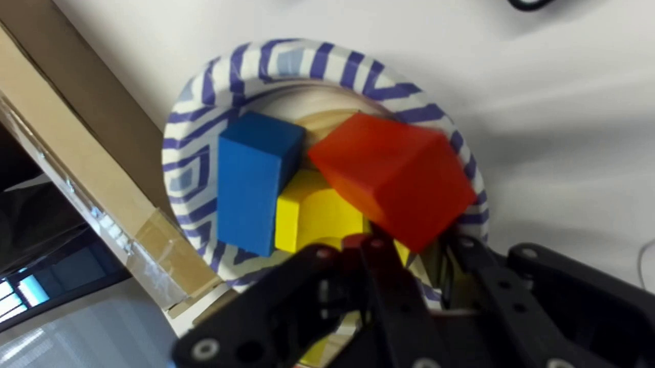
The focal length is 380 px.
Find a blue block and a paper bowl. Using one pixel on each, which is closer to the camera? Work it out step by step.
Blue block: pixel (248, 192), depth ≈ 15.2 cm
Paper bowl: pixel (286, 61), depth ≈ 11.3 cm
Depths: 11.3 < 15.2
Answer: paper bowl
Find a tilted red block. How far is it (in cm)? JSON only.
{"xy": [424, 189], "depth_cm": 11.6}
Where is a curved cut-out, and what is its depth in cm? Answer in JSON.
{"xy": [328, 217], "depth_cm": 15.2}
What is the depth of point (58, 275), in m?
2.93
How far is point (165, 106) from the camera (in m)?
0.27
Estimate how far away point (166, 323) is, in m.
0.78
